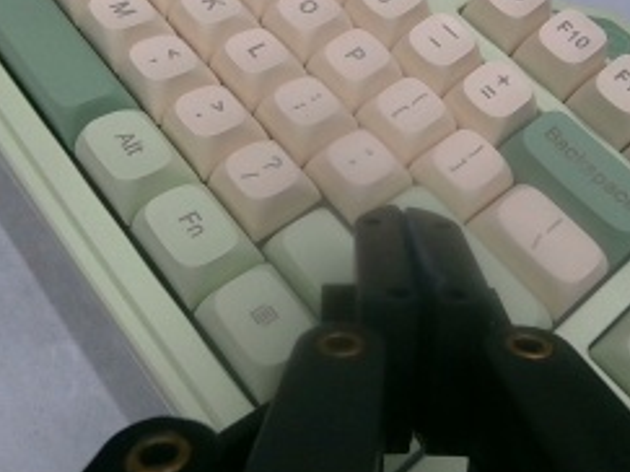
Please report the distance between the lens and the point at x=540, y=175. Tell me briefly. 121 millimeters, roughly.
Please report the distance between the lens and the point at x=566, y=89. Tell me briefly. 135 millimeters, roughly.
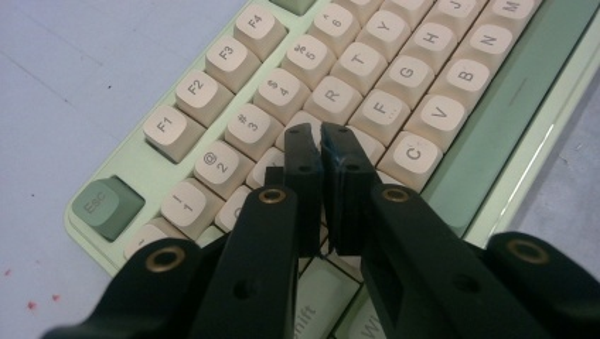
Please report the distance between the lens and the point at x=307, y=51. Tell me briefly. 123 millimeters, roughly.
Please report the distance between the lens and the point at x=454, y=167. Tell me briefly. 106 millimeters, roughly.
